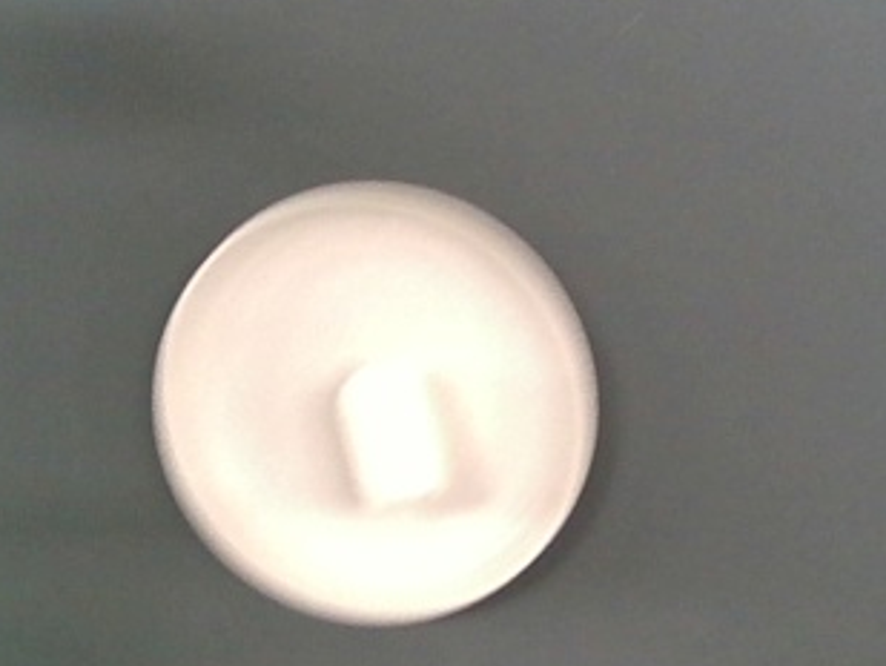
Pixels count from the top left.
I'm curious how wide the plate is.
That'd be about 0.197 meters.

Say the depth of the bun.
That's 0.478 meters.

